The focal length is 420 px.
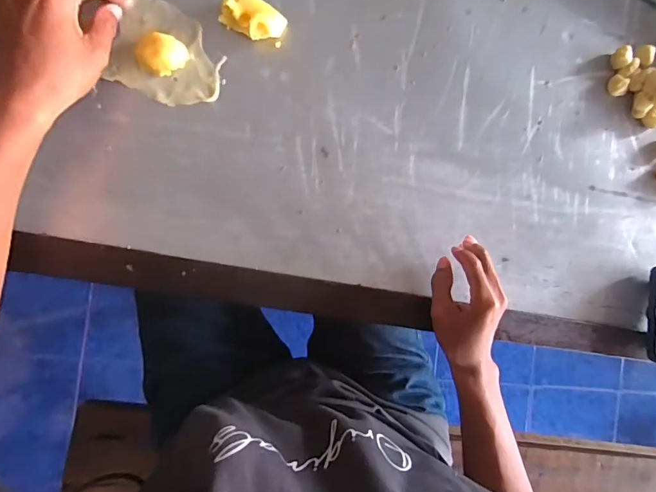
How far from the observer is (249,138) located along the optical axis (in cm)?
43.3

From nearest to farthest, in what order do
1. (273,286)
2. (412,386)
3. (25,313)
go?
1. (273,286)
2. (412,386)
3. (25,313)

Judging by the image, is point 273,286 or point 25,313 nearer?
point 273,286

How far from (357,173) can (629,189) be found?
12.61 inches

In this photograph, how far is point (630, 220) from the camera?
0.449 m

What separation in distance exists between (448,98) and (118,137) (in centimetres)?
33.1

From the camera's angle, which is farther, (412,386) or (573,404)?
(573,404)

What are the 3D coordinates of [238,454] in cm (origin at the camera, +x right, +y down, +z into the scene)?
(-5.5, 13.4, 28.0)

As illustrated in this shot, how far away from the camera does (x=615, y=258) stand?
0.446m

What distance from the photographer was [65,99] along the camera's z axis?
1.233 feet

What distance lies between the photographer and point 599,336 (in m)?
0.432

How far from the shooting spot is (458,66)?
0.440m

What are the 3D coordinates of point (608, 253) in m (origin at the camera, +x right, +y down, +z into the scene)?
(0.325, 0.008, 0.445)

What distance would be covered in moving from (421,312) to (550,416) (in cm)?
102.8

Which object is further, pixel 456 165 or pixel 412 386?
pixel 412 386

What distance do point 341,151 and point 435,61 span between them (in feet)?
0.463

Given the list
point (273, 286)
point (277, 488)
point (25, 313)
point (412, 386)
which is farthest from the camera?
point (25, 313)

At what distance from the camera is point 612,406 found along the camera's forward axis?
1.185 m

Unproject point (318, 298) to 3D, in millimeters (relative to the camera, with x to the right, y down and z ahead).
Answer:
(-7, 53, 431)

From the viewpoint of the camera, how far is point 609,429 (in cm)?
119.6

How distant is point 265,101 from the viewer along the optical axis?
0.433m

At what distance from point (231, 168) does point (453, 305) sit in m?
0.254

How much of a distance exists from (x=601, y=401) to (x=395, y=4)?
1.298 metres
